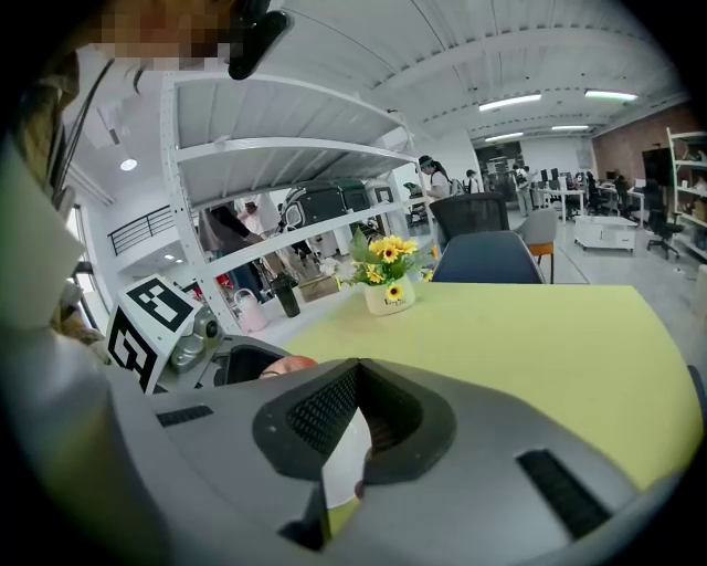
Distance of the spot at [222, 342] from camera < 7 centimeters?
No.

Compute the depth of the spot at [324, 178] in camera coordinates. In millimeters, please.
1394 millimeters.

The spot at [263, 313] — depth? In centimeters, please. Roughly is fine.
78 centimeters.

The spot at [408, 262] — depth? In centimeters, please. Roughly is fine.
37 centimeters.

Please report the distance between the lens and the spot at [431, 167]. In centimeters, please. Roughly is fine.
168 centimeters.

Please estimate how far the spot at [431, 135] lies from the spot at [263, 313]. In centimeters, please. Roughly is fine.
595 centimeters.

